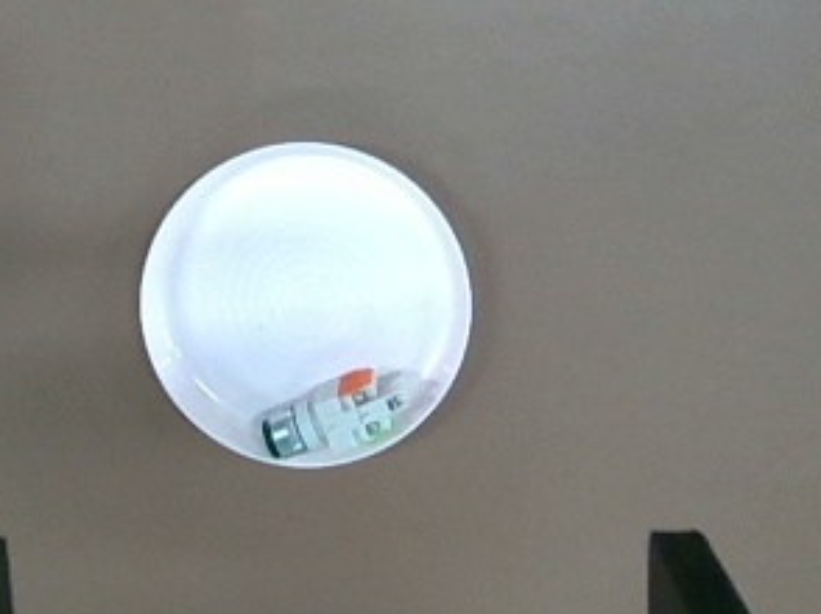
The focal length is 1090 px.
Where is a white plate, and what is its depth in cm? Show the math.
Location: (305, 266)
Edge pixels: (189, 189), (420, 420)
Apparent size = sqrt((420 - 189)^2 + (420 - 189)^2) = 327 px
True size ≈ 18.1 cm
Distance from the camera = focal length * true size / apparent size = 1090 * 18.1 / 327 = 60.3 cm
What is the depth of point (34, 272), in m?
0.619
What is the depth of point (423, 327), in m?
0.613
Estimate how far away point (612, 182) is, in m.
0.610
